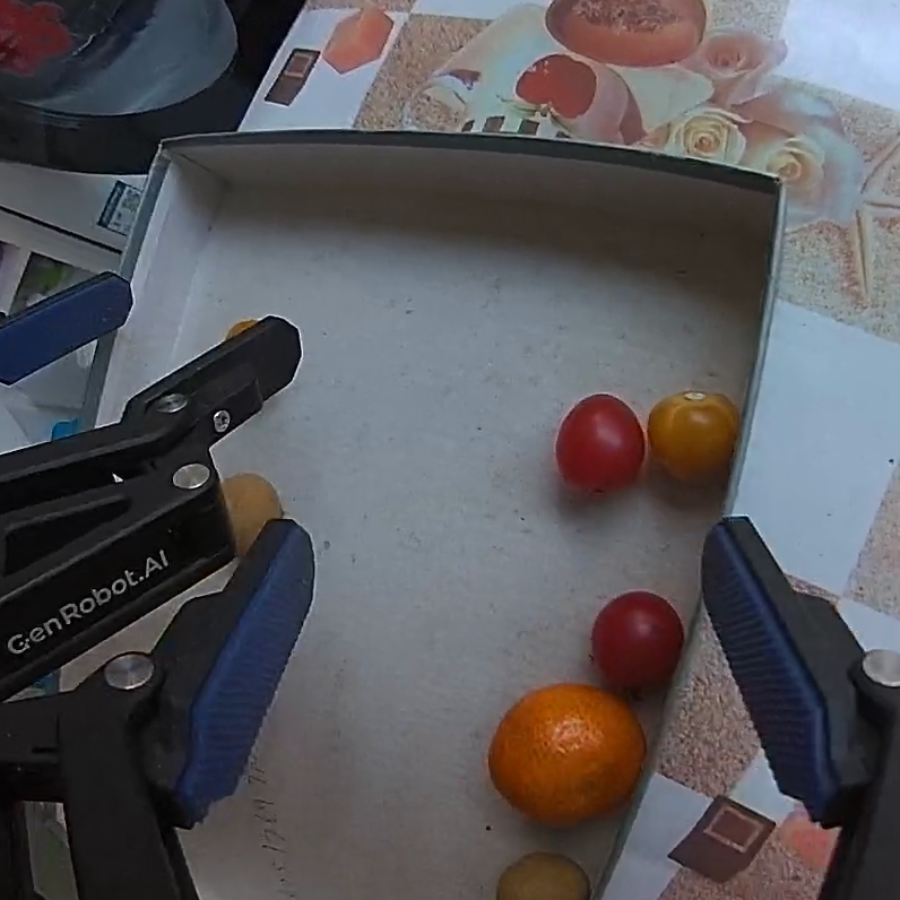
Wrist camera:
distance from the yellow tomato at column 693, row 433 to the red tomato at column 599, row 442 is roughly 0.022 m
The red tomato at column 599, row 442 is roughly 0.022 m across.
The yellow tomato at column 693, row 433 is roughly 0.020 m across.
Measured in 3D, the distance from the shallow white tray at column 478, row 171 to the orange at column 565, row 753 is 0.147 m.
